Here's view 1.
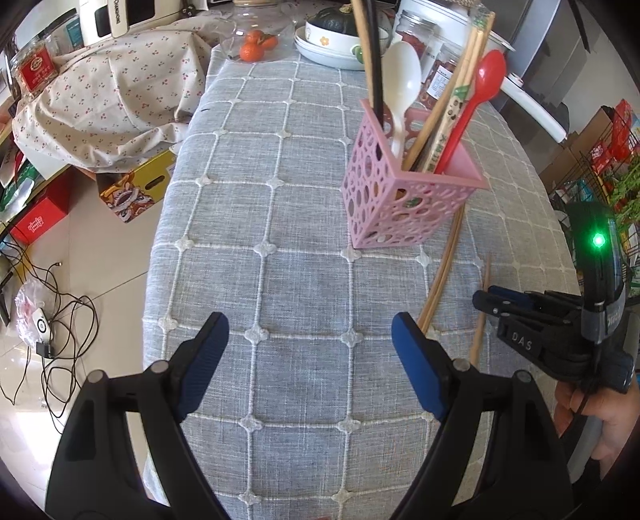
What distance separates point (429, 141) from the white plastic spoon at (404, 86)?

Looks like 0.046 meters.

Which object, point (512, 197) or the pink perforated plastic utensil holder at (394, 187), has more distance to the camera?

Point (512, 197), by depth.

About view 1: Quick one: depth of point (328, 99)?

Around 0.291 meters.

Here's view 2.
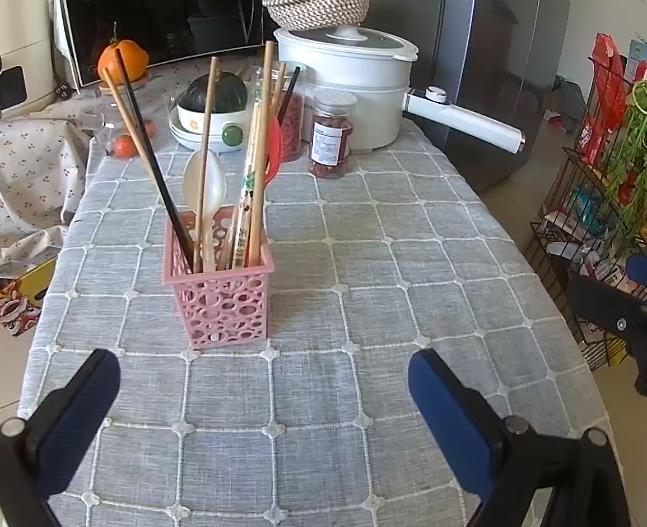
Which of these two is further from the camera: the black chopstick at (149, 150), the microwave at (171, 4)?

I'd go with the microwave.

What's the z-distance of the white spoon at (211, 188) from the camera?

I'd say 0.256 meters.

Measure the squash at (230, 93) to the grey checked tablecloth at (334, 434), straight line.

0.473 meters

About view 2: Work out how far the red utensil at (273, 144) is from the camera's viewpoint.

It's 0.234 meters away.

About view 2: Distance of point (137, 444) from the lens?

About 0.214 meters from the camera.

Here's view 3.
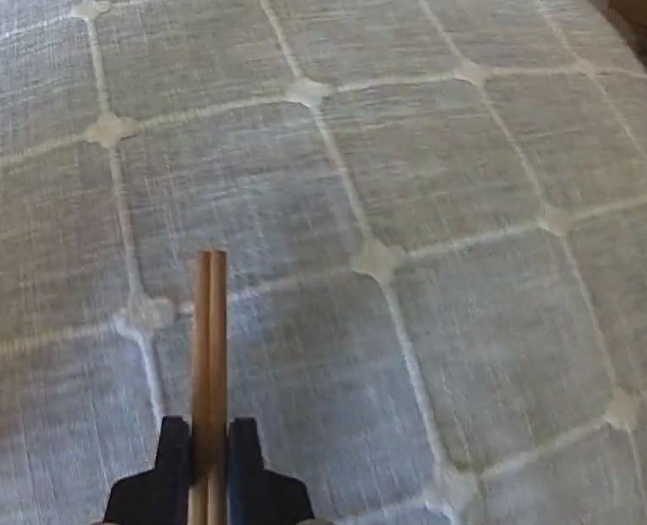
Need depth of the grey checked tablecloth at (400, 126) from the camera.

Roughly 0.183 meters from the viewpoint.

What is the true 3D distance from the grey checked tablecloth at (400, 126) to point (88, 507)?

My estimate is 0.158 meters.

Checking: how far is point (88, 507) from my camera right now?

Somewhere near 0.116 meters.

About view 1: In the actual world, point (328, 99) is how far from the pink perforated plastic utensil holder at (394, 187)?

0.241 meters

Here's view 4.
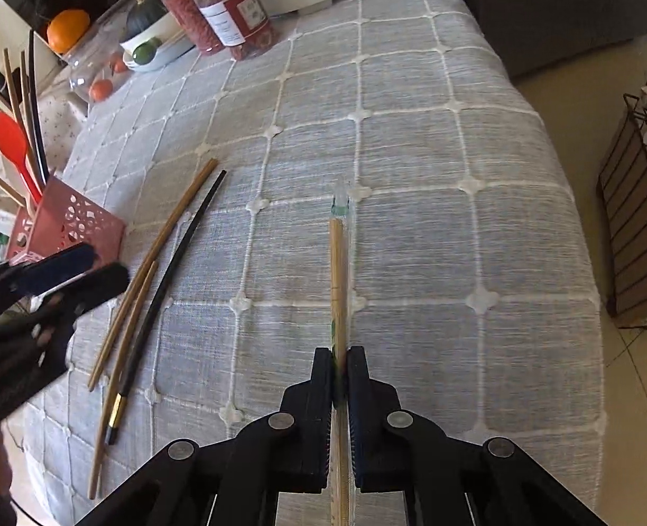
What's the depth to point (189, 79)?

Maybe 0.328 meters.

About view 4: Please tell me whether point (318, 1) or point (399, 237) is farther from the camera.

Point (318, 1), I'd say.

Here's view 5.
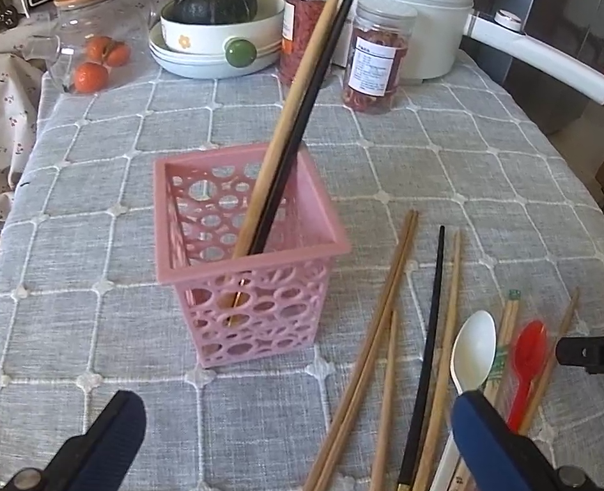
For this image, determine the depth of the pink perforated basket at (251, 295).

The camera is 0.167 meters from the pink perforated basket at (251, 295).

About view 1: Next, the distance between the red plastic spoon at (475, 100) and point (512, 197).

Straight line: 0.235 meters.

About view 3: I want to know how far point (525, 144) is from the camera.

It's 0.190 meters away.

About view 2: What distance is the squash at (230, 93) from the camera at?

Roughly 0.466 meters from the viewpoint.

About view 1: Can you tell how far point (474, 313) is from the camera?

0.192 meters or so.

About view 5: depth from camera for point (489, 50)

Approximately 0.554 meters.

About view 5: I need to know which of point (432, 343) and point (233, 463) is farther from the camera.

Point (432, 343) is the more distant one.

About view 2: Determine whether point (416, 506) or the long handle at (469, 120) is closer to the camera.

That would be point (416, 506).

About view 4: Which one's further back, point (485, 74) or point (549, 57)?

Point (549, 57), I'd say.

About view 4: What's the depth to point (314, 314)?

It's about 0.182 meters away.

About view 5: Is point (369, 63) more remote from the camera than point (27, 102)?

no

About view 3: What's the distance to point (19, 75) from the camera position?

Estimated at 0.170 meters.

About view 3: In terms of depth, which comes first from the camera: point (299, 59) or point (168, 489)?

It looks like point (168, 489) is nearer.

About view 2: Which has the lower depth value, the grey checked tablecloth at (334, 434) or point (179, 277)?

The nearer one is point (179, 277).

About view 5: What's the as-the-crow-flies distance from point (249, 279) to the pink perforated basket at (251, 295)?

0.013 meters or so.

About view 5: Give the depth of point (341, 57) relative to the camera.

It's 0.408 meters away.

